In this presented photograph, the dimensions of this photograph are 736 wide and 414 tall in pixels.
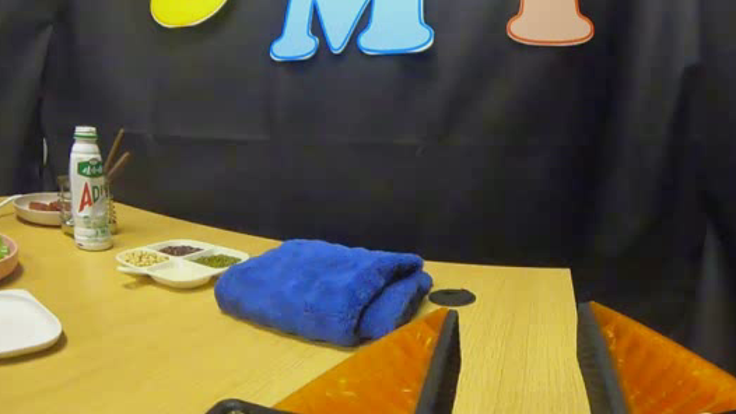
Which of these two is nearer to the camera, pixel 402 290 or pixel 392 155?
pixel 402 290

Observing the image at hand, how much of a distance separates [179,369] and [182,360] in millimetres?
16

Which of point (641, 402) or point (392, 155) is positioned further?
point (392, 155)

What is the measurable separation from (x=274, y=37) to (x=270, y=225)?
41.1cm

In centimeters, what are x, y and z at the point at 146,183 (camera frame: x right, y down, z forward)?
(-51.6, -3.3, 96.3)

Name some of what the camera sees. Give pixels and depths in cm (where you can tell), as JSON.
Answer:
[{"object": "bottle", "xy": [93, 192]}, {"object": "folded blue towel", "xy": [326, 288], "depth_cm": 39.7}, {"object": "wooden table", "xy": [170, 364]}, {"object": "small plate", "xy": [37, 207]}, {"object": "white tray", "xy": [4, 320]}]

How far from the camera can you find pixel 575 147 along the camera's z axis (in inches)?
27.59

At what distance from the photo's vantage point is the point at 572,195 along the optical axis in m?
0.715

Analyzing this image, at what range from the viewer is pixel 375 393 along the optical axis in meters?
0.104

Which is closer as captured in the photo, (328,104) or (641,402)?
(641,402)

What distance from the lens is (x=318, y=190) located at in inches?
32.99

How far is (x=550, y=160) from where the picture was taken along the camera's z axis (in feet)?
2.339

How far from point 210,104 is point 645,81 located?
2.751 ft

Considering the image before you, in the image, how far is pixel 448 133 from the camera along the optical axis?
2.469ft

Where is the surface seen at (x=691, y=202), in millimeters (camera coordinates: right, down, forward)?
(554, 10, 655)

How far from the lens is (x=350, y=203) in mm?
822

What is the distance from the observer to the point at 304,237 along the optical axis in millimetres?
863

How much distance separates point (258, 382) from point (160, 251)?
35.8cm
